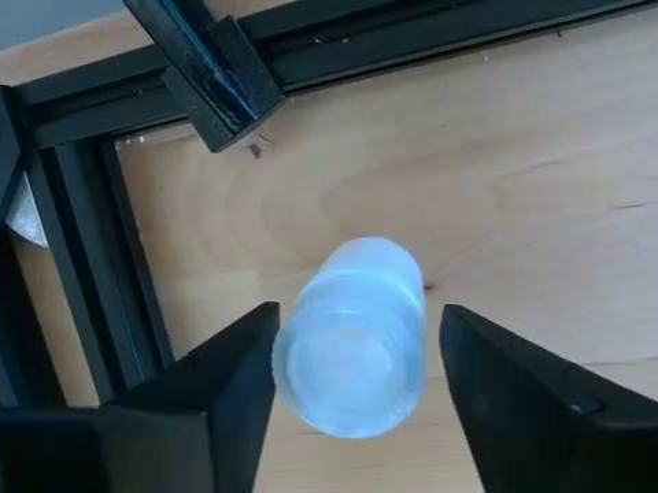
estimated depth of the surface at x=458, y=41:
11.6 cm.
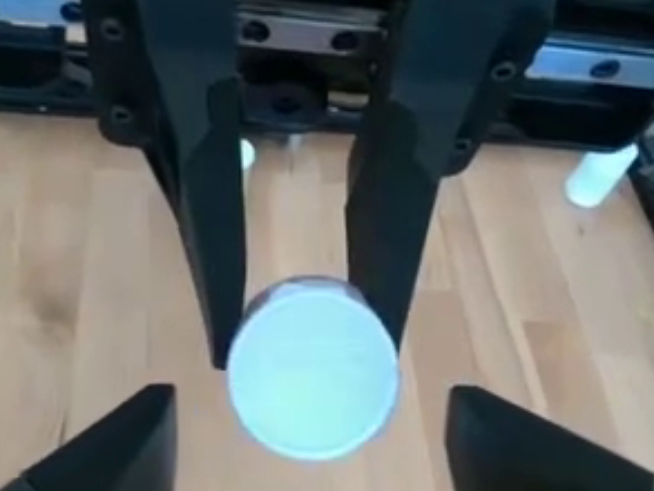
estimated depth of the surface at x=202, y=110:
13.2 cm.
